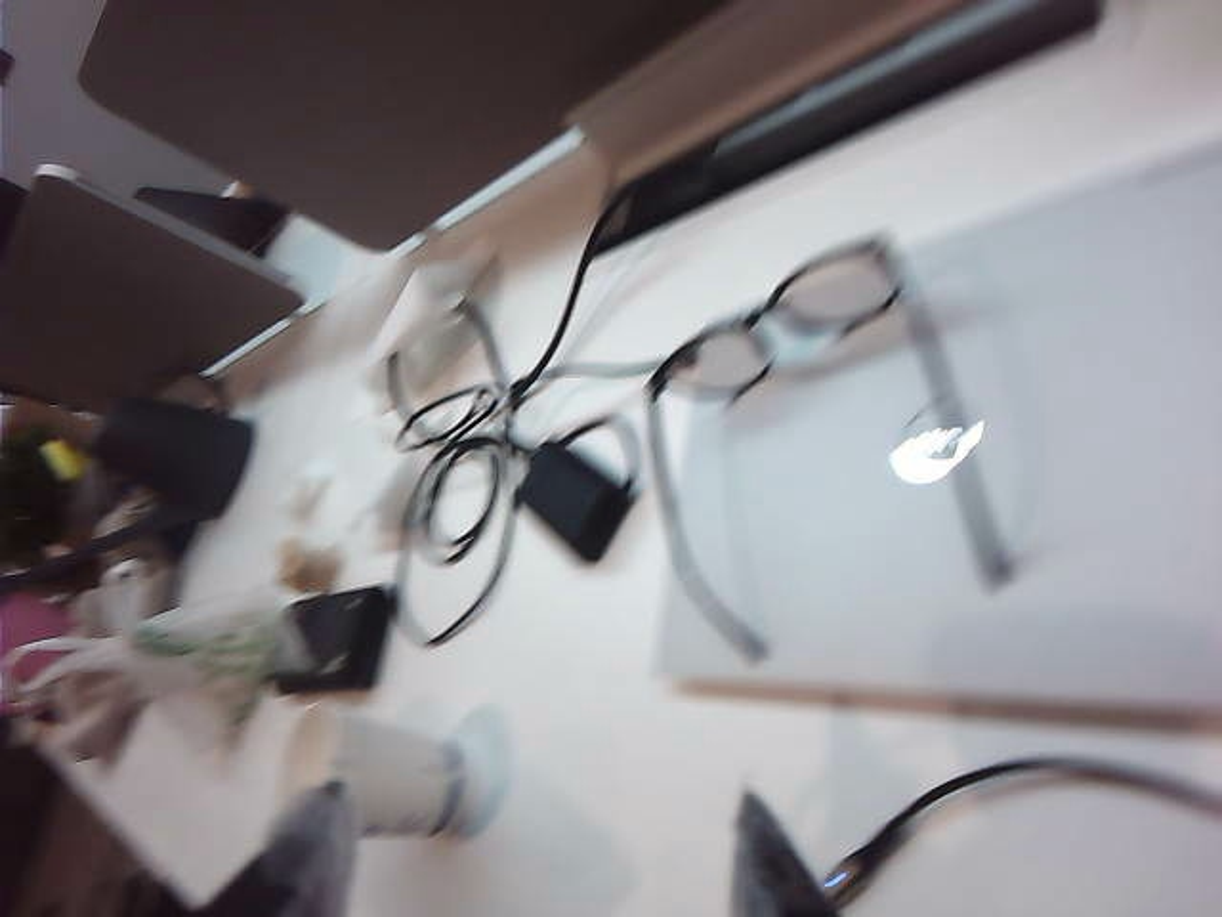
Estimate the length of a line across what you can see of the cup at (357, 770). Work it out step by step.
True size ~ 10.8 cm
Edge pixels: (286, 746), (458, 804)
Size in the image = sqrt((458 - 286)**2 + (804 - 746)**2) = 182 px
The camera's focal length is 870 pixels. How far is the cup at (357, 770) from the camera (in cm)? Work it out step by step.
Distance = focal length * true size / size in the image = 870 * 10.8 / 182 = 51.6 cm
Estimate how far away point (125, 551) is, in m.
1.218
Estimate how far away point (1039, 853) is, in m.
0.274
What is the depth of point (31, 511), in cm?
136.8
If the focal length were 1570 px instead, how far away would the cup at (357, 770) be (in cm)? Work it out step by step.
Distance = focal length * true size / size in the image = 1570 * 10.8 / 182 = 93.2 cm
